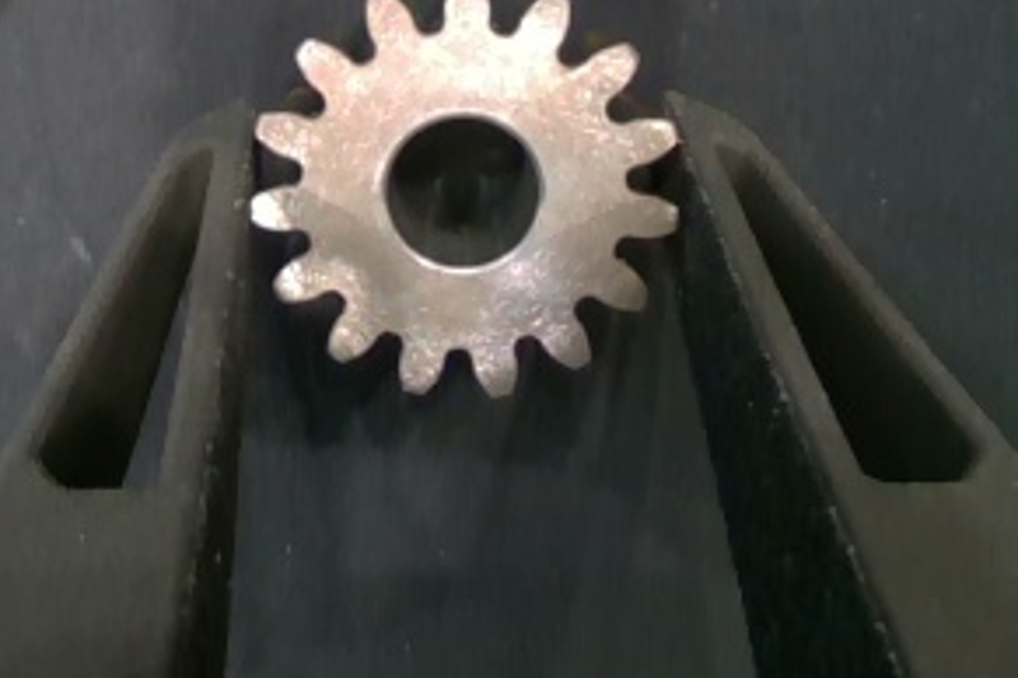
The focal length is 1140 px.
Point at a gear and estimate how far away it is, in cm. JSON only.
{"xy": [467, 85], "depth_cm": 11.4}
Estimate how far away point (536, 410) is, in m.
0.14
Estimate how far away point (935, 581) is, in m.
0.07
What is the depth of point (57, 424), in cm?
8.3
